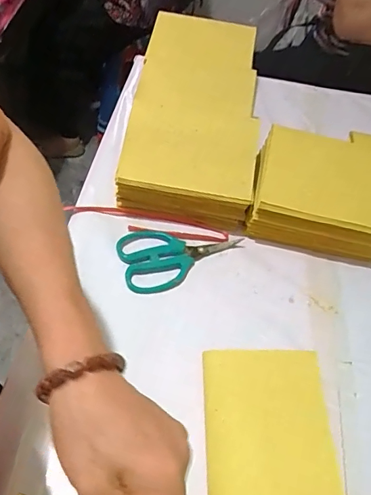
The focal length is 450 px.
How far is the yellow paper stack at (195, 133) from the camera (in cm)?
66.1
